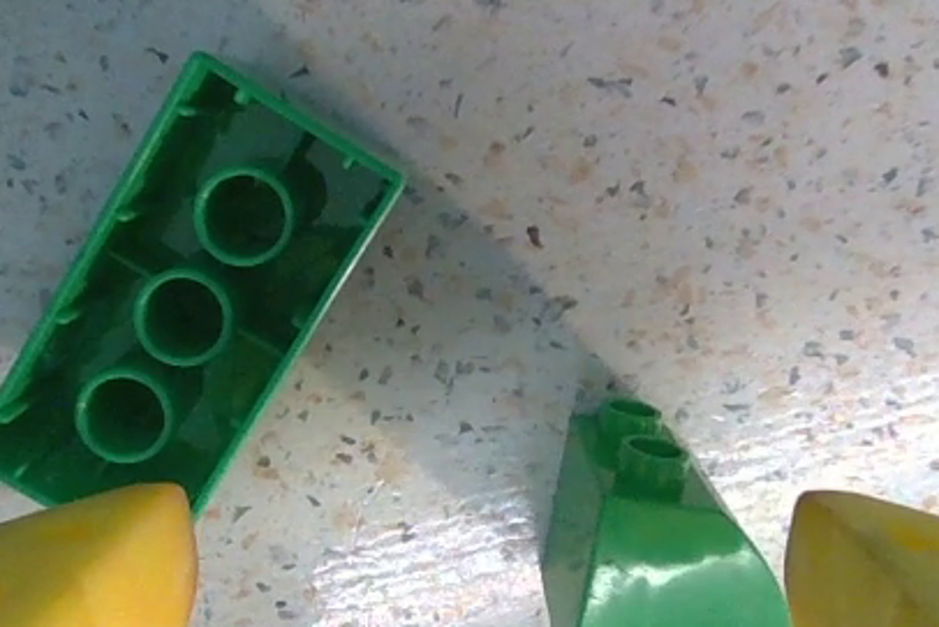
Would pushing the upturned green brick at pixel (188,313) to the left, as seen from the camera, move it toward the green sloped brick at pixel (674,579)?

No

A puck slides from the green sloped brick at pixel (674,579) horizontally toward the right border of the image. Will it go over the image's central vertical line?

No

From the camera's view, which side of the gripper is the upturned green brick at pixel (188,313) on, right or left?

Left

